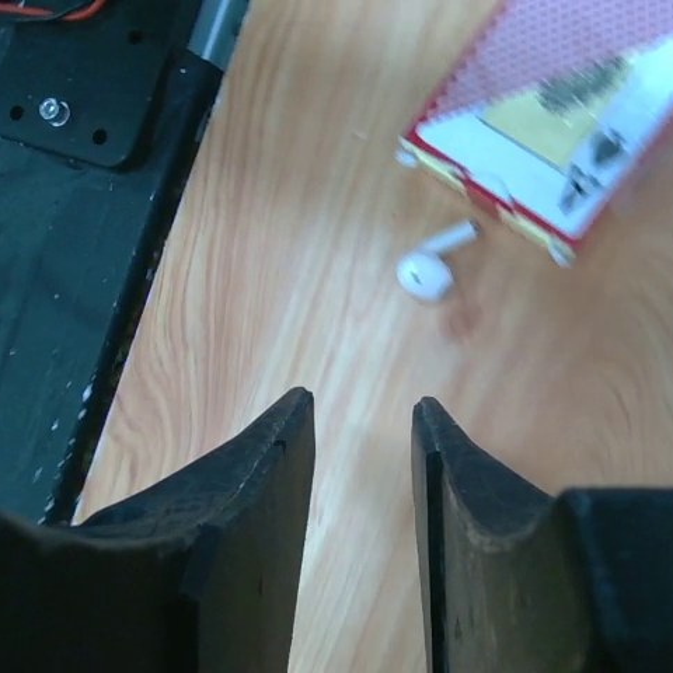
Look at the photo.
(1) does the gripper need to shift left to line up with the earbud at column 426, row 274
Write 1 for yes and 0 for no.
Solution: 0
(2) Going 11 centimetres along the direction the fingers point: short of the earbud at column 426, row 274 still? Write 1 for yes and 0 for no.
Solution: 0
